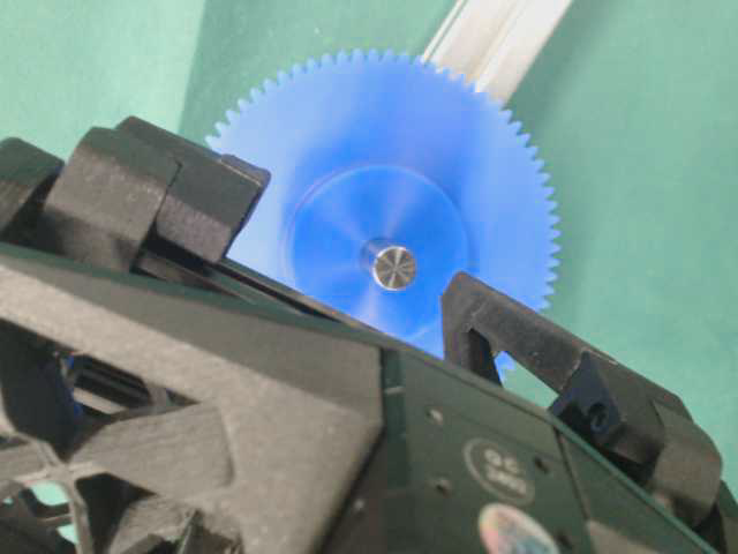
* **depth at point 431,488:** 3 inches
* **point 245,433 observed depth:** 4 inches
* **farther one between point 605,300 and point 187,456:** point 605,300
